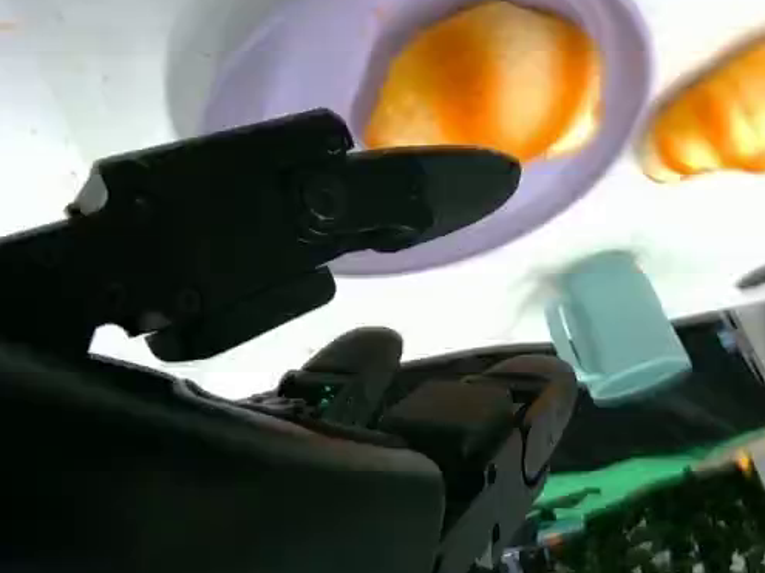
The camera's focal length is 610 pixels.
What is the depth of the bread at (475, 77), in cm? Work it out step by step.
Physical span ≈ 8.9 cm
Edge pixels: (387, 69), (599, 90)
Span in the image = √((599 − 387)² + (90 − 69)²) = 213 px
Depth = focal length × physical span ÷ span in the image = 610 × 8.9 ÷ 213 = 25.5 cm
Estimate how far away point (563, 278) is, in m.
0.490
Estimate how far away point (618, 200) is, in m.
0.403
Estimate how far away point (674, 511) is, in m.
4.117
